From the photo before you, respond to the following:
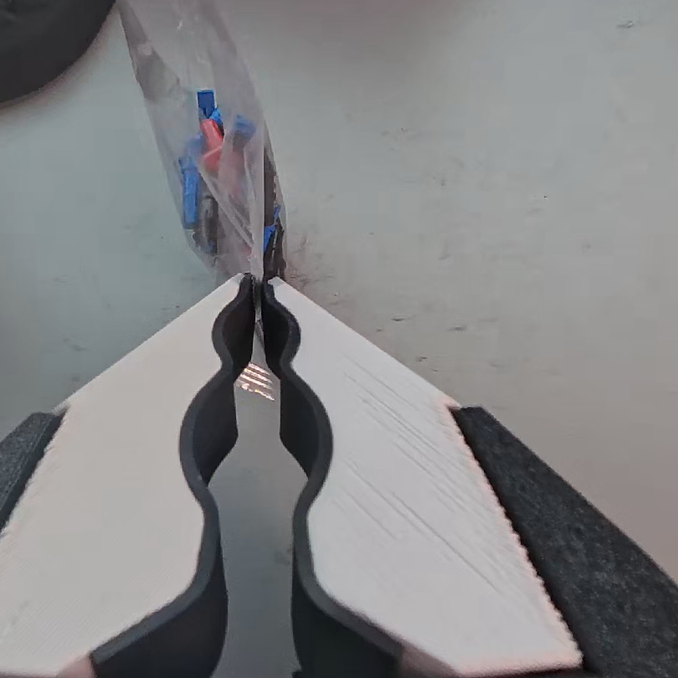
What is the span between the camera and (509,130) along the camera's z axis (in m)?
0.233

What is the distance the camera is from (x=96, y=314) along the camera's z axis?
0.214 meters

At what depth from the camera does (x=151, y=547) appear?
7.3 cm

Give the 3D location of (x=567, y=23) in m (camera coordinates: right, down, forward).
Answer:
(0.079, -0.112, 0.254)

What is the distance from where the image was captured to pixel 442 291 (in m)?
0.204

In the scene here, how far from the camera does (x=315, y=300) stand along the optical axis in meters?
0.207

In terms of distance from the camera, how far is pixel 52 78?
274 millimetres

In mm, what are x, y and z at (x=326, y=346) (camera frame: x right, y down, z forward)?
(-3, 1, 111)

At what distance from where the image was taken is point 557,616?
72 mm

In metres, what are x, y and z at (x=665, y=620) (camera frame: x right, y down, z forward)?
(0.032, 0.029, 0.072)

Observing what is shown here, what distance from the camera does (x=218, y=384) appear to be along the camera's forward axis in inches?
3.93

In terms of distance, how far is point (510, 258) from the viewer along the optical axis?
0.207 metres
